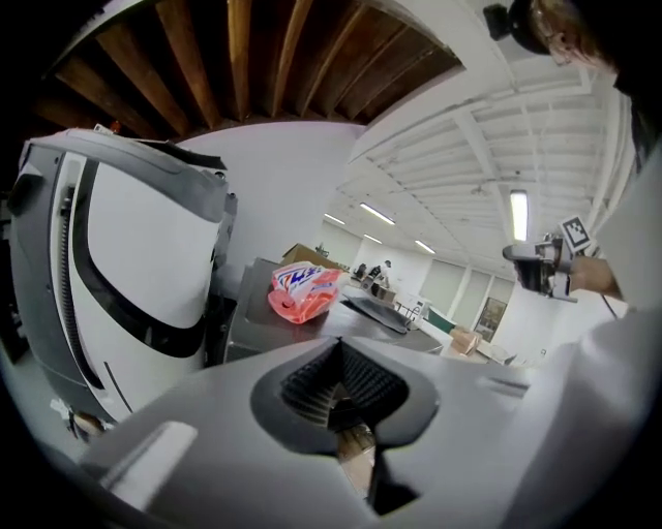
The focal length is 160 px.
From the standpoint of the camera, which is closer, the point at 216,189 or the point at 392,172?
the point at 216,189

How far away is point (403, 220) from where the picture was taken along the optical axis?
394.5 centimetres

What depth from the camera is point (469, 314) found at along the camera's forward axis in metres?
4.19

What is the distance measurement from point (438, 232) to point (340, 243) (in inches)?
164.41

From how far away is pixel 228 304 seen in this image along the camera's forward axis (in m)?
1.38

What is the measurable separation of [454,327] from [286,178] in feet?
18.48

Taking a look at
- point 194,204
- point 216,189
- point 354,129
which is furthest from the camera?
point 354,129

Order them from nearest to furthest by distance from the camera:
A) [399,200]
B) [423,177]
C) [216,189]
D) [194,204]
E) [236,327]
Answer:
[236,327], [194,204], [216,189], [423,177], [399,200]

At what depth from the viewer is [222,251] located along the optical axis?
0.96m

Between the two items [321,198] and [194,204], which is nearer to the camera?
[194,204]

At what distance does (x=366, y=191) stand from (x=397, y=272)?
14.713 ft

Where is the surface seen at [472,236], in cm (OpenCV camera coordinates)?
(318.5, -62.4, 285.7)

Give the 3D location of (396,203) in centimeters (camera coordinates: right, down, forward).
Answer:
(141.6, -135.0, 322.2)

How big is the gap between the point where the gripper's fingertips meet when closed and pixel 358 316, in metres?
0.34

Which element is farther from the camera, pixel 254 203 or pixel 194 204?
pixel 254 203

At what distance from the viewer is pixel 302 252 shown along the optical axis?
1.14 m

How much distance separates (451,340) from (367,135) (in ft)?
11.89

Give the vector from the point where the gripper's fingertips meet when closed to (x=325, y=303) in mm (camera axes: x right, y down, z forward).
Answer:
(-24, 25, 187)

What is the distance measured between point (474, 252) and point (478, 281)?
1496 mm

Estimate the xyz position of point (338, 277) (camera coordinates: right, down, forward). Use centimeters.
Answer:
(1.2, 3.2, 34.5)

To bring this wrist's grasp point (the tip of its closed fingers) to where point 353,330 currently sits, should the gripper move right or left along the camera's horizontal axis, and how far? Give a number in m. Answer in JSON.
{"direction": "right", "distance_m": 0.034}

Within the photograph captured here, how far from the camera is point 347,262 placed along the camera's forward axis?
24.345 feet

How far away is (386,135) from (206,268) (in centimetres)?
192.4

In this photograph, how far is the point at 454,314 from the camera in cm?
460.0

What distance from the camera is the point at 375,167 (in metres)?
2.30

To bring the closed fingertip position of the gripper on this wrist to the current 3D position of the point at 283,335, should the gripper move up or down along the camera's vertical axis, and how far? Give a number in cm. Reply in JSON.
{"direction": "down", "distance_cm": 4.7}

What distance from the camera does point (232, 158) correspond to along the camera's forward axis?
3.464ft
